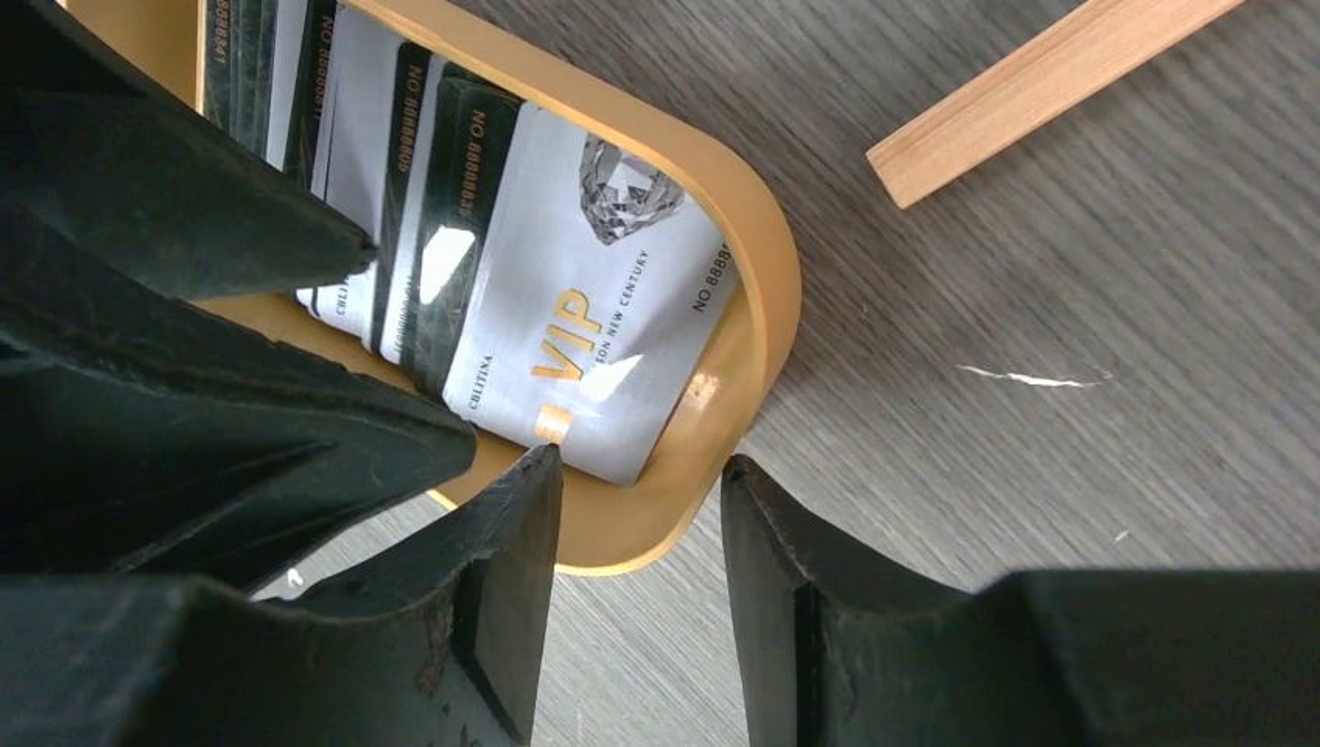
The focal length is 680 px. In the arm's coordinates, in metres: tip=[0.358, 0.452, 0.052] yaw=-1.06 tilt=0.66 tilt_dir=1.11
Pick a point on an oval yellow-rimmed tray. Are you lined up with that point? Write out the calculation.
Oval yellow-rimmed tray: at (624, 522)
Going straight down, the gripper lands at: (676, 424)
Gap right in the picture ≈ -0.009 m
Gap up in the picture ≈ -0.022 m
Picture right, in the arm's axes = (cos(yaw), sin(yaw)) = (cos(-1.06), sin(-1.06)) = (0.489, -0.872)
Picture up, in the arm's axes = (-sin(yaw), cos(yaw)) = (0.872, 0.489)
Move = gap right * picture right + gap up * picture up = -0.009 * (0.489, -0.872) + (-0.022) * (0.872, 0.489) = (-0.024, -0.003) m
Goal = tip + move = (0.358, 0.452) + (-0.024, -0.003) = (0.334, 0.449) m
Distance to move = sqrt((-0.024)^2 + (-0.003)^2) = 0.024 m
Lined up (within 0.02 m)? 0.024 >= 0.02, so no
